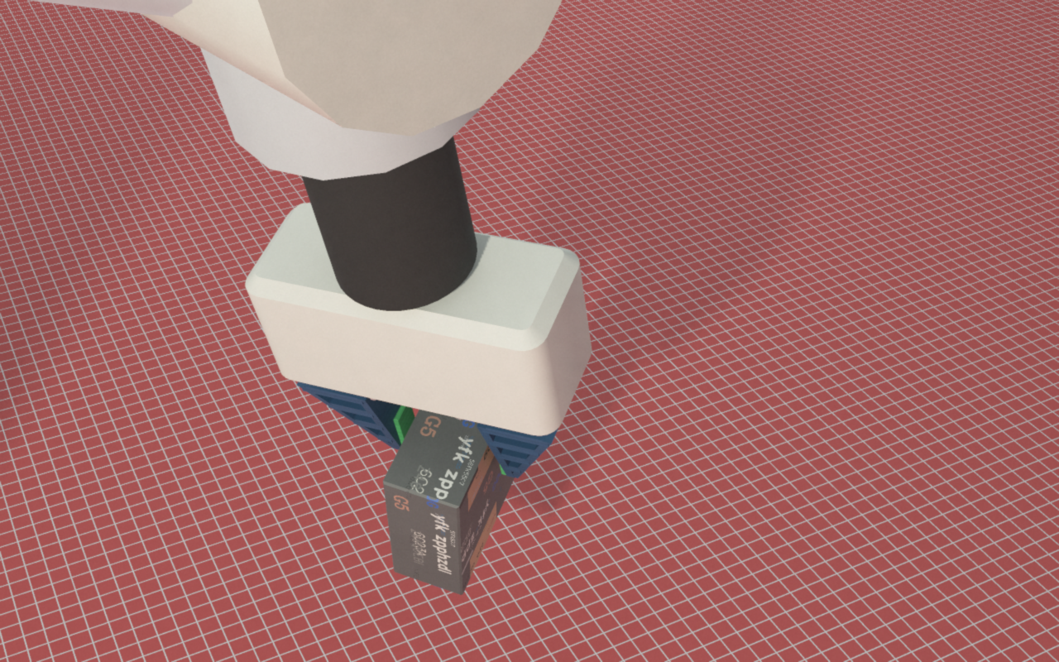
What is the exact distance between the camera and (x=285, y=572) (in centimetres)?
65.0

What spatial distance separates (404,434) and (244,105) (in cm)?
19.8

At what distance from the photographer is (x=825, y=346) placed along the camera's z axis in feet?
2.614

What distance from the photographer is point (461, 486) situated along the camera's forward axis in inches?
19.77

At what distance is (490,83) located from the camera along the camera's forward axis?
0.356 meters

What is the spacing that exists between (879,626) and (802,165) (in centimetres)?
42.8

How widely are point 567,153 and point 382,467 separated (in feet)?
1.153

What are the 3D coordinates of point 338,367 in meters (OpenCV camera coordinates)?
(-0.067, 0.013, 0.484)

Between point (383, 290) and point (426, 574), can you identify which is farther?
point (426, 574)

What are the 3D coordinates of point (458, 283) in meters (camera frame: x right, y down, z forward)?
(-0.023, -0.015, 0.448)

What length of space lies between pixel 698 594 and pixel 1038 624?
0.501 ft

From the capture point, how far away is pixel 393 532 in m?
0.530

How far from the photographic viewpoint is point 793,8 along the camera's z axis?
119.5 cm

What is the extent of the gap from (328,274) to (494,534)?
9.57 inches

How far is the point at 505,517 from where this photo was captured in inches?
26.80

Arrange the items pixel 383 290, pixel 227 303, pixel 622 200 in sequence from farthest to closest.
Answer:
pixel 622 200
pixel 227 303
pixel 383 290

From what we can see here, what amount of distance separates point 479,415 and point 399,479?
0.048 meters

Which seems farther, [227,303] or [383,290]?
[227,303]

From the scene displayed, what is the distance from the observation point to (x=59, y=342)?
2.619ft

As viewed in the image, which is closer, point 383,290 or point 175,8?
point 175,8

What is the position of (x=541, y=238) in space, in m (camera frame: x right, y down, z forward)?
(0.008, -0.059, 0.891)

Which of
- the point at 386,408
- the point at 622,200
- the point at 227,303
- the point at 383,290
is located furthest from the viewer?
the point at 622,200

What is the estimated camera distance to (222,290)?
84.2 cm
